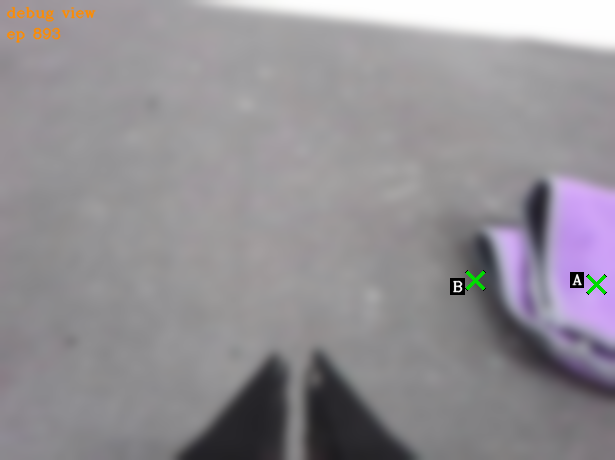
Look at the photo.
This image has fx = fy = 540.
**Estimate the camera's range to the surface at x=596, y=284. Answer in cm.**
30.0 centimeters

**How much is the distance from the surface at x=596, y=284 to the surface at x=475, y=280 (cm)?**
6.2 centimeters

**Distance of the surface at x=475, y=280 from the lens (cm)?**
32.6 centimeters

